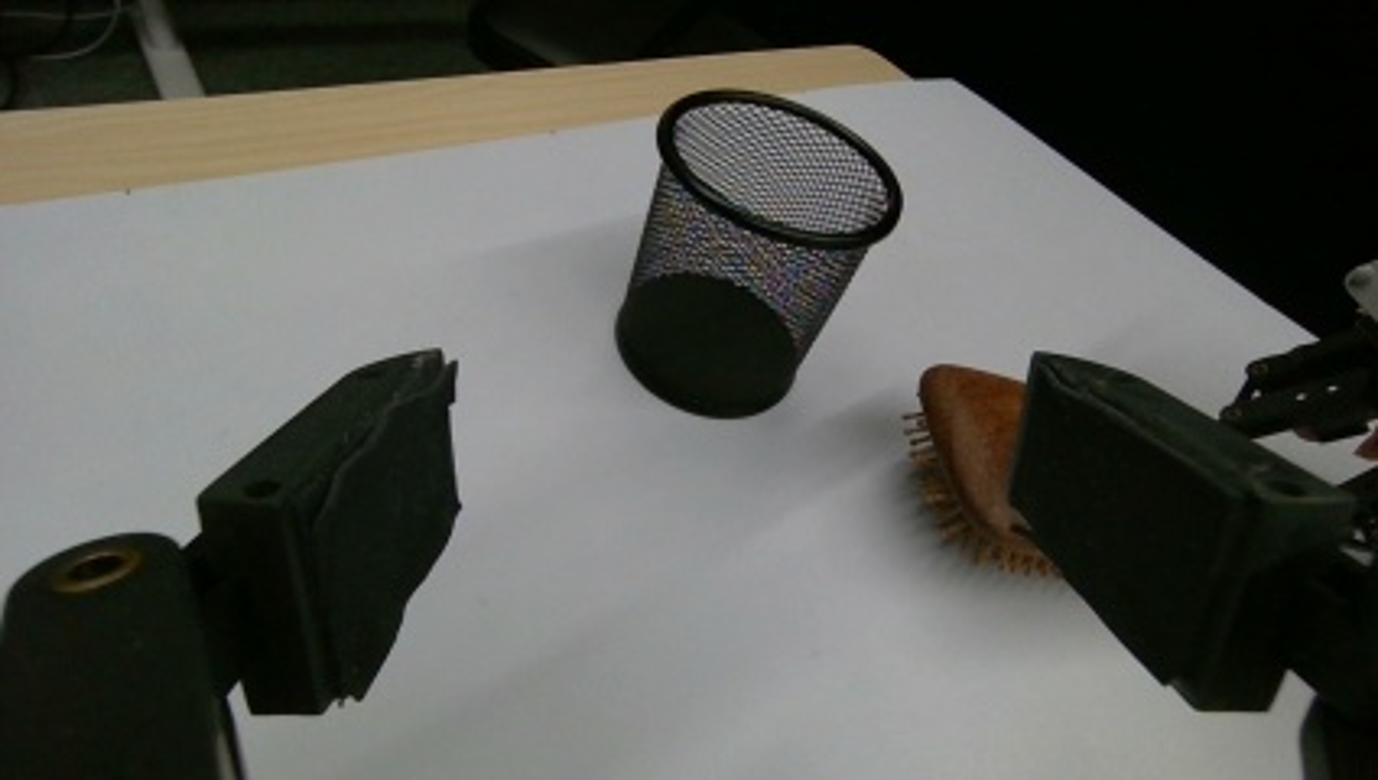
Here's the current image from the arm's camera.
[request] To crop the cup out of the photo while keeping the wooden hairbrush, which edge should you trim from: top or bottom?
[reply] top
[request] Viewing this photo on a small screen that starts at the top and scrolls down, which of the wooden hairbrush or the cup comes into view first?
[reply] the cup
